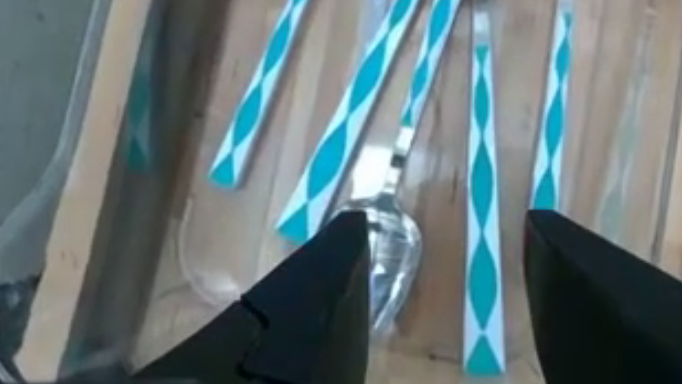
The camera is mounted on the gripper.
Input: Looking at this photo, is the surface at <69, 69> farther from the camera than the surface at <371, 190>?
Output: Yes.
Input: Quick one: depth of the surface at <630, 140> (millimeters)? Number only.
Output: 266
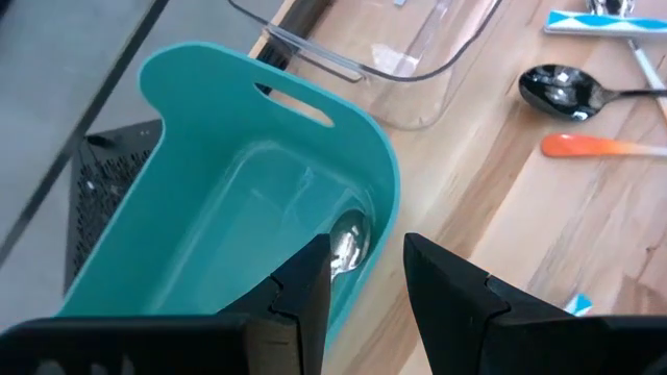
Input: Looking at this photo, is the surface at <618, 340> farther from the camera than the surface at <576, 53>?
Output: No.
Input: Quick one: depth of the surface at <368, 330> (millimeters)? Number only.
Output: 259
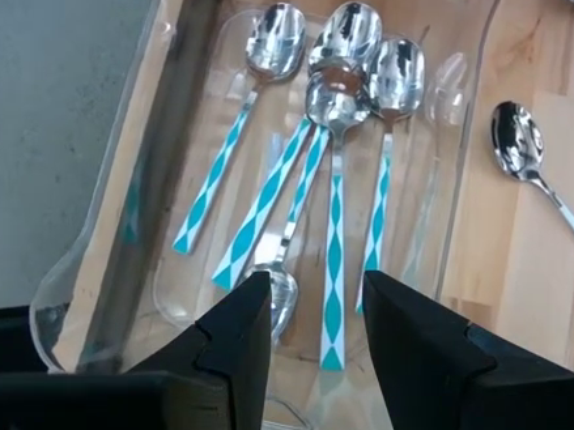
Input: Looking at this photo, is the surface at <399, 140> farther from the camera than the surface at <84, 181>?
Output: No.
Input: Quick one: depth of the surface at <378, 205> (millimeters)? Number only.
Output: 268
